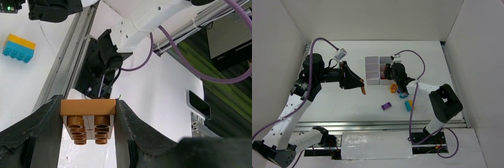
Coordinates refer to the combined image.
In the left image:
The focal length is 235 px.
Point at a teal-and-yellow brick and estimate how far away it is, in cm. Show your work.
Pixel: (18, 48)
Endpoints: (5, 43), (33, 54)
Apparent size = √((33 - 5)² + (54 - 43)²) = 30 px
True size ≈ 6.6 cm
Depth = focal length × true size / apparent size = 235 × 6.6 / 30 = 51.7 cm
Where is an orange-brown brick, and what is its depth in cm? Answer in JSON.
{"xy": [87, 126], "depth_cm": 14.9}
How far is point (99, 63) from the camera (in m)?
0.618
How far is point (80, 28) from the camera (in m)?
0.735
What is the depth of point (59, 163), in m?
0.501
